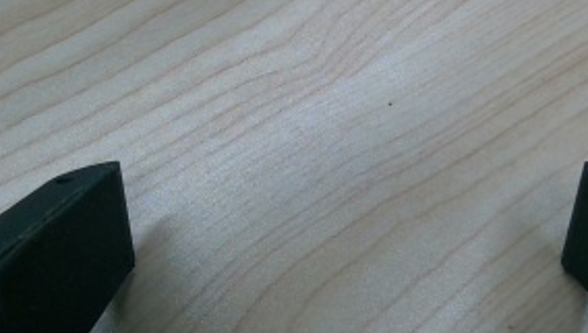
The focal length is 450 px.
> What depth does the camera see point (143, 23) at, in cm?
11.6
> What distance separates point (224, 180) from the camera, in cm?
9.8
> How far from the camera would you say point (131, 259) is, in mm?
87
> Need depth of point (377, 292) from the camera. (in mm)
87
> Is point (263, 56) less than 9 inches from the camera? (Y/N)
Y.
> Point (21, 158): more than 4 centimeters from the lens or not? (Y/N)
Y.
